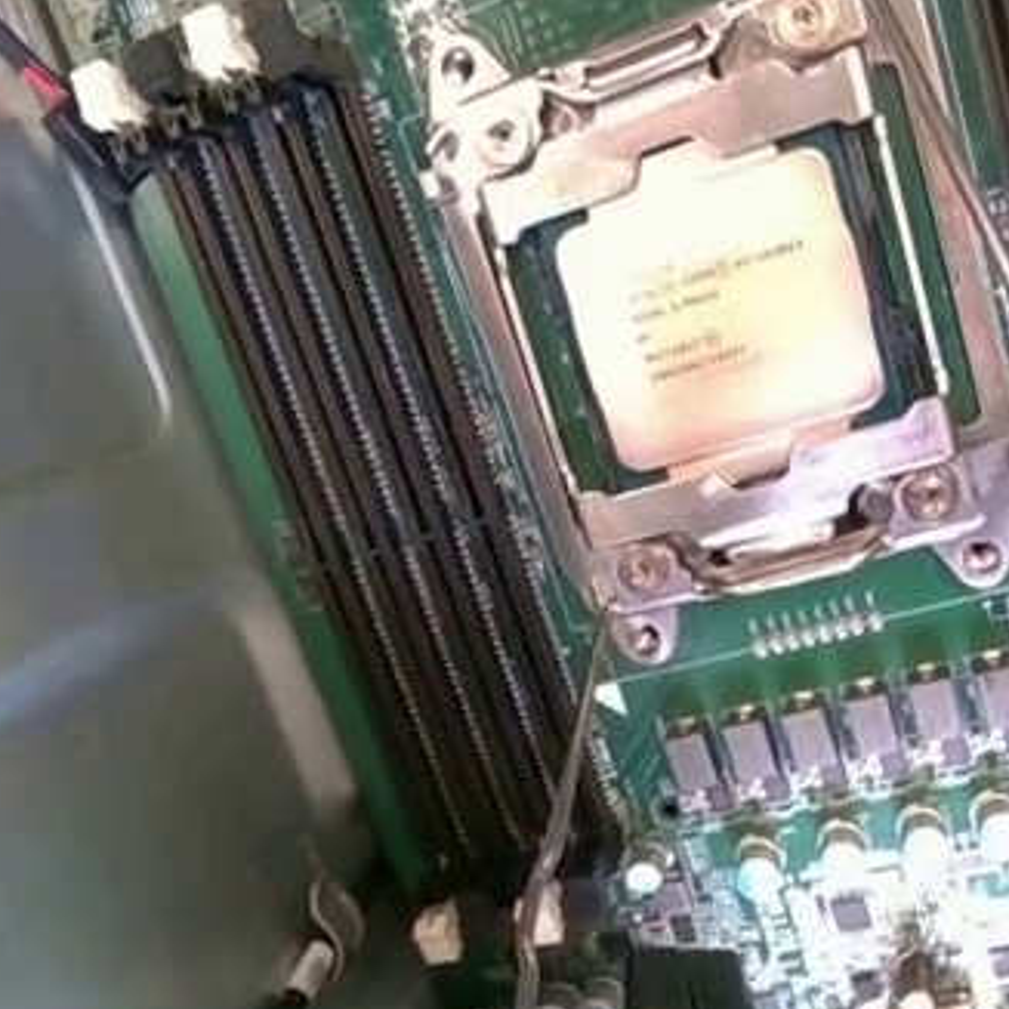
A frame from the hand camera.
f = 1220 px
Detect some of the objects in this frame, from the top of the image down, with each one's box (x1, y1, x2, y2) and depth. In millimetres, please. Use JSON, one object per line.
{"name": "silver cylindrical capacitor", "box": [818, 818, 867, 879], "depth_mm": 208}
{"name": "silver cylindrical capacitor", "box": [734, 833, 787, 910], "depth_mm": 212}
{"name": "silver cylindrical capacitor", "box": [620, 839, 676, 901], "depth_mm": 216}

